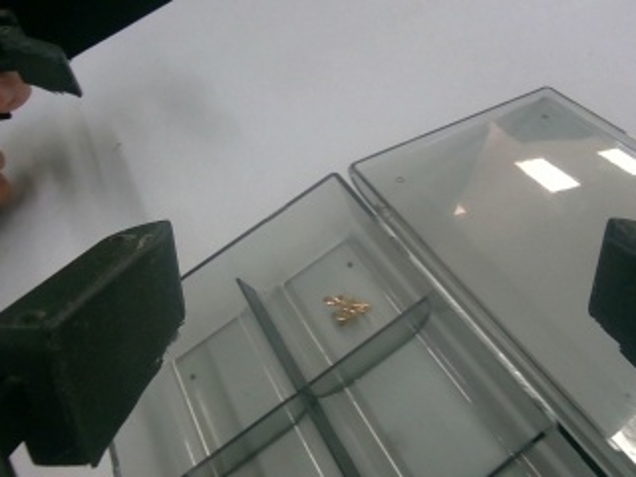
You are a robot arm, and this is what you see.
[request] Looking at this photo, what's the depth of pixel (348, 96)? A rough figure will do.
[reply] Seen from the camera, pixel (348, 96) lies at a depth of 0.27 m.
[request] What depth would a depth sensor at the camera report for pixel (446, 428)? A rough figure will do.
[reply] The distance from the camera to pixel (446, 428) comes out to 0.16 m.
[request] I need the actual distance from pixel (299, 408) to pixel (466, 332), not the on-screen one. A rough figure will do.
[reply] The distance from pixel (299, 408) to pixel (466, 332) is 0.07 m.
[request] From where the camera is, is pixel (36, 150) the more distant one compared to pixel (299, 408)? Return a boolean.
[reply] True
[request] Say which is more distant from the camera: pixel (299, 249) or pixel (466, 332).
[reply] Of pixel (299, 249) and pixel (466, 332), the one with the larger depth is pixel (299, 249).
